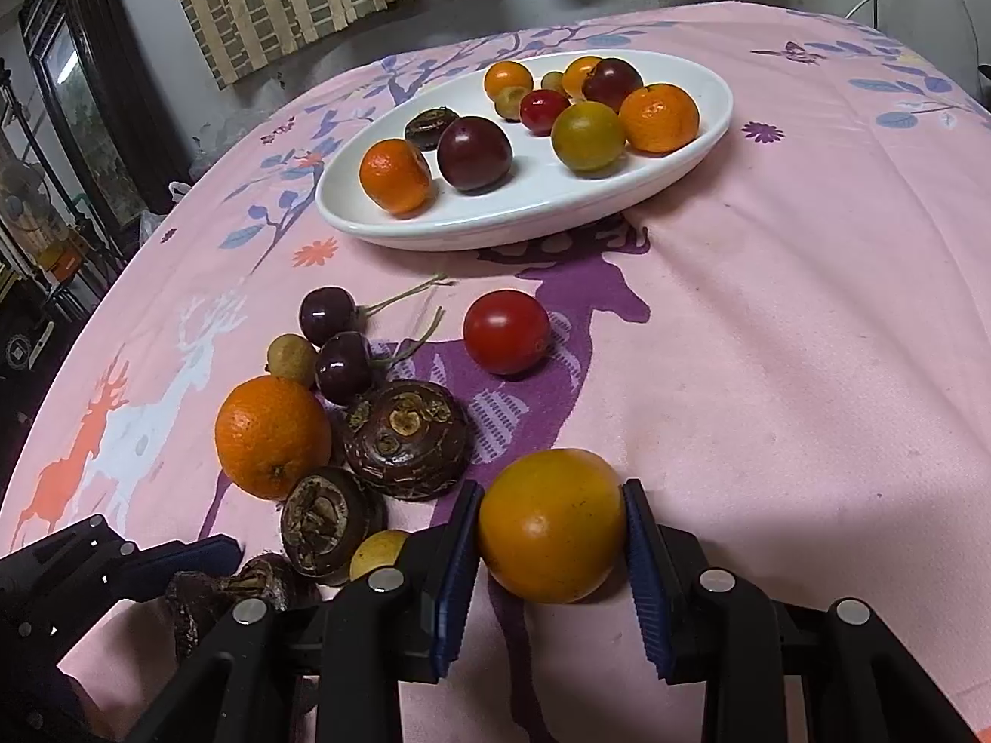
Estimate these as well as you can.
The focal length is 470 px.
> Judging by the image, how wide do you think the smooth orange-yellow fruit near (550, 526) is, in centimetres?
That'd be about 3.4 centimetres.
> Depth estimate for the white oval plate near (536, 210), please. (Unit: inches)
About 6.6 inches from the camera.
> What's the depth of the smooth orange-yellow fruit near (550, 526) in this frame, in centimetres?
Close to 9.7 centimetres.
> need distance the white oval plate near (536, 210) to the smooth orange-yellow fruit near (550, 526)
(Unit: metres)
My estimate is 0.119 metres.
